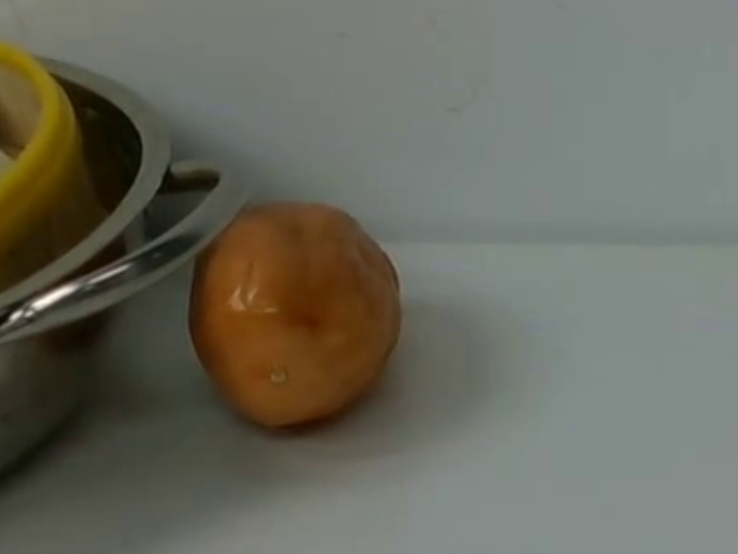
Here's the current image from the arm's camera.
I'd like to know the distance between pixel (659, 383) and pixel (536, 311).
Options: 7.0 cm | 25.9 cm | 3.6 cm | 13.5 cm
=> 7.0 cm
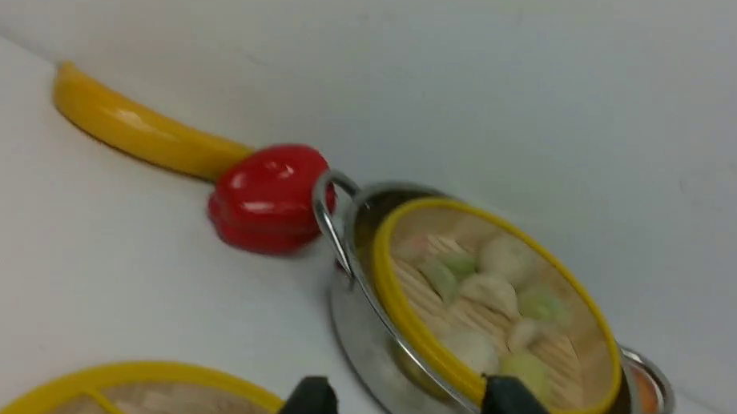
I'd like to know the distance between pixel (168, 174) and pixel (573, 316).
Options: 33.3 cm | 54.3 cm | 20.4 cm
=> 33.3 cm
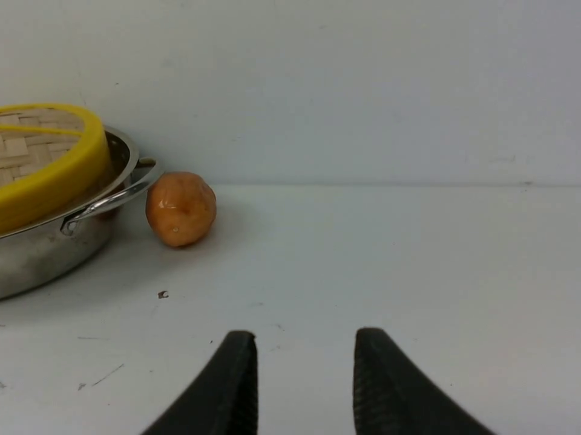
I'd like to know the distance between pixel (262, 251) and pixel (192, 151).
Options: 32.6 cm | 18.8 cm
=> 18.8 cm
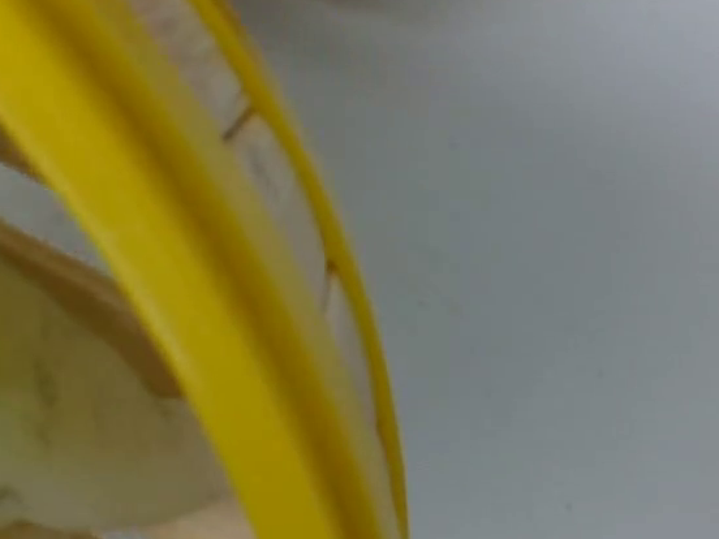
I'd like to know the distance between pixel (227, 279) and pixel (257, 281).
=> 0.2 cm
